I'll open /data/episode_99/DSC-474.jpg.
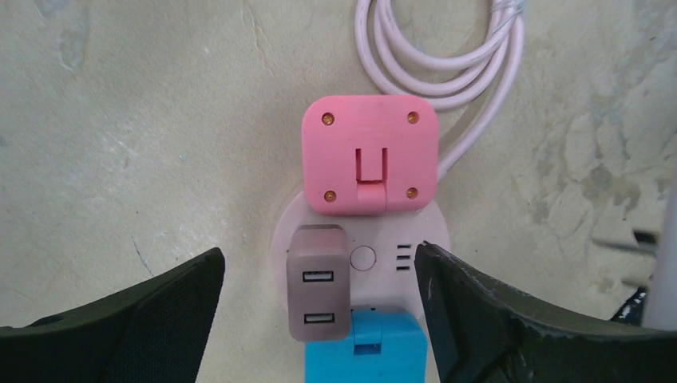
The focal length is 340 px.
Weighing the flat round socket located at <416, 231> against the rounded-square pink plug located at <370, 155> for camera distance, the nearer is the rounded-square pink plug.
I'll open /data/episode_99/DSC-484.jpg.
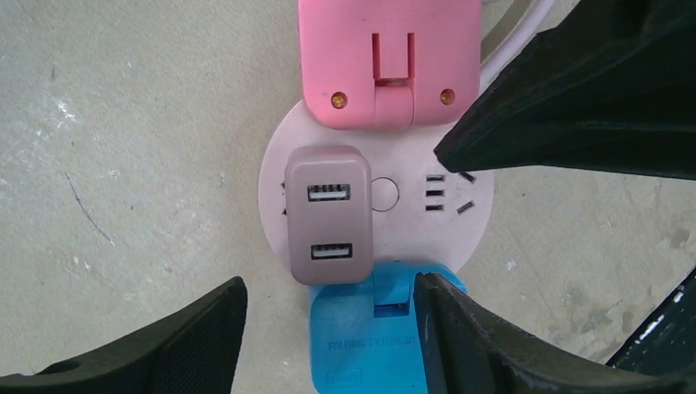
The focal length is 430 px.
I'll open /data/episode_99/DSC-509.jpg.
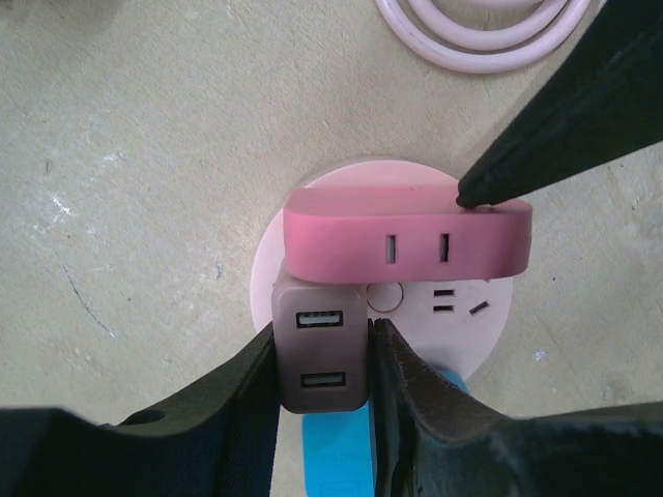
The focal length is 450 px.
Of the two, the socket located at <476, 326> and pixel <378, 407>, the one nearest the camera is pixel <378, 407>.
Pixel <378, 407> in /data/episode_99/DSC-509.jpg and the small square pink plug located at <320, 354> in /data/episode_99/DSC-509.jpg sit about two centimetres from each other.
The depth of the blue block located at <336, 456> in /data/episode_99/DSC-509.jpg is sixteen centimetres.
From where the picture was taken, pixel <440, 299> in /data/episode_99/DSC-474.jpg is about thirteen centimetres away.
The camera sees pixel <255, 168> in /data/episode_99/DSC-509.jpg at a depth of eighteen centimetres.
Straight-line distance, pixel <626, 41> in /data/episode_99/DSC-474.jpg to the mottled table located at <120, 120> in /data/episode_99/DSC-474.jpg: thirty-one centimetres.
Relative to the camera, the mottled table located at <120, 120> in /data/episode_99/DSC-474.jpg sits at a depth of eighteen centimetres.
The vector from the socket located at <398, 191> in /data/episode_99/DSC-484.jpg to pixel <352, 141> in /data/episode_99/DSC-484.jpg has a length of three centimetres.
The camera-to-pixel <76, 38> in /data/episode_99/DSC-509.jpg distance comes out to seventeen centimetres.
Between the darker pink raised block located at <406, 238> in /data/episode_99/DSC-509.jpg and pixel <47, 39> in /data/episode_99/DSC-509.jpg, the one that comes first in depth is the darker pink raised block located at <406, 238> in /data/episode_99/DSC-509.jpg.
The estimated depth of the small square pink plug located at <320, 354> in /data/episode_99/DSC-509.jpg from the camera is twelve centimetres.
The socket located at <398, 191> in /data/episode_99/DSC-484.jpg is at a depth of eighteen centimetres.
